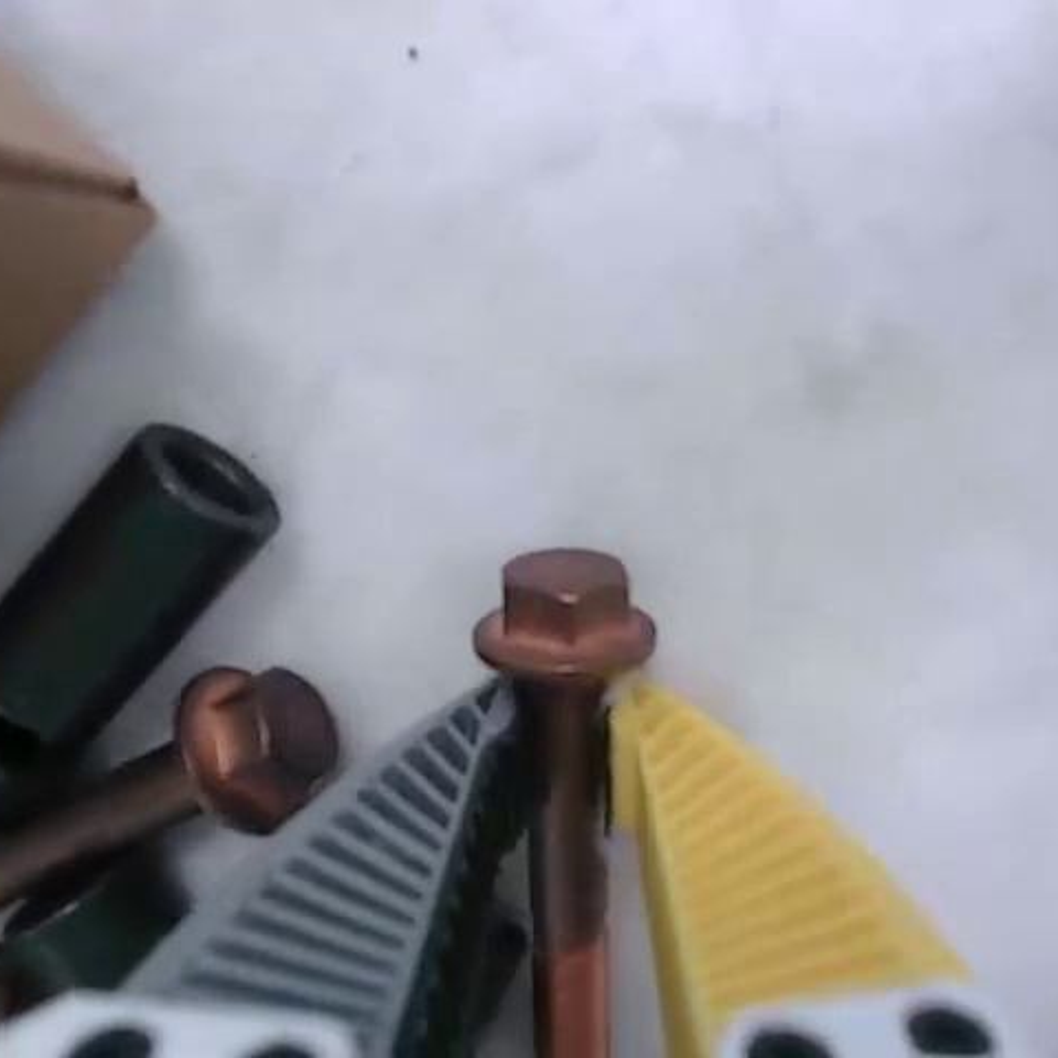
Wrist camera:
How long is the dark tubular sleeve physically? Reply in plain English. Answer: Around 0.041 m long.
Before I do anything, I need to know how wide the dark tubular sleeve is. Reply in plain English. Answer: roughly 0.019 m
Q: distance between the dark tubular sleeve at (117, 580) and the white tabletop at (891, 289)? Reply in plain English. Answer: Roughly 0.098 m.
